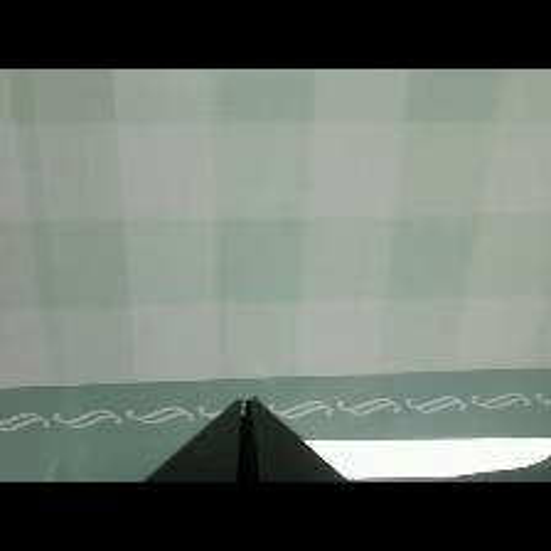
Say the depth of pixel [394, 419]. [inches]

12.6

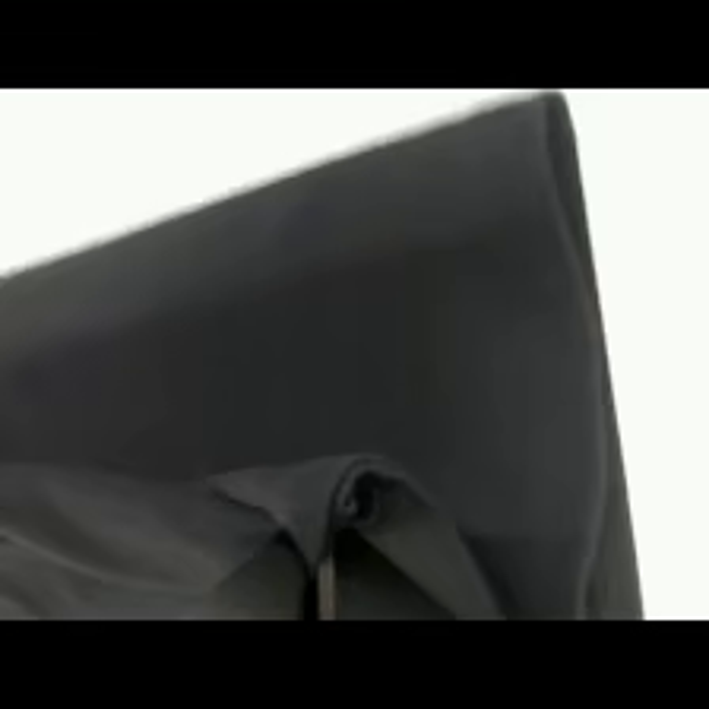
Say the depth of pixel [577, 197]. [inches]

7.0

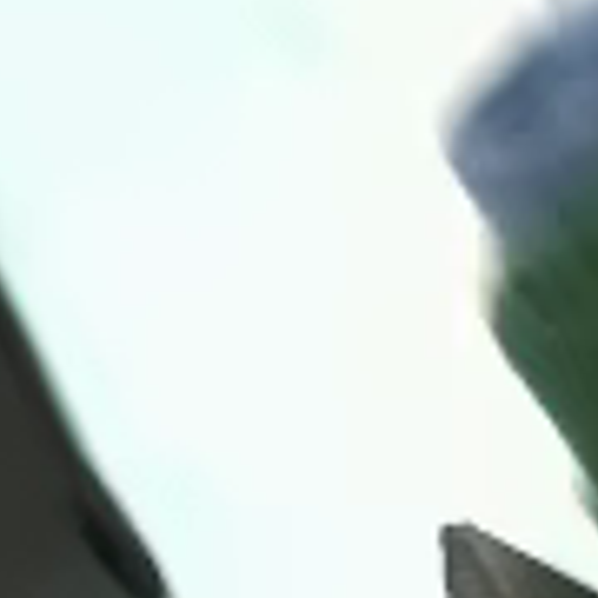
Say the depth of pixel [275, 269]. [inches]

10.2

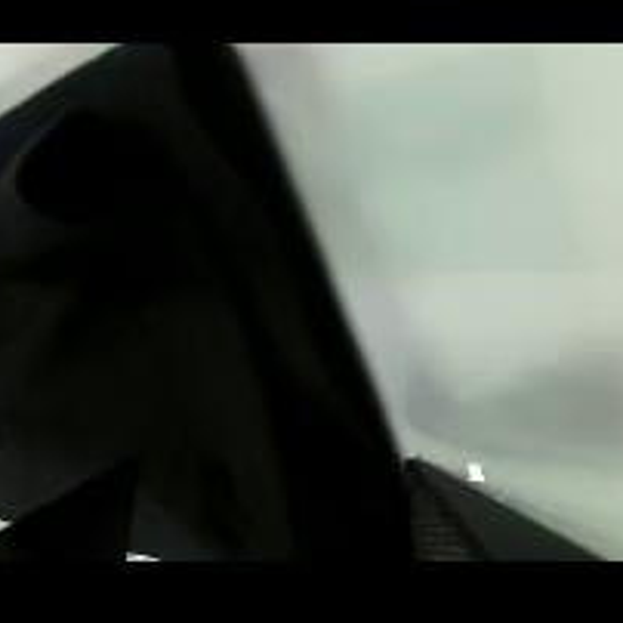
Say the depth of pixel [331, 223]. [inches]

6.6

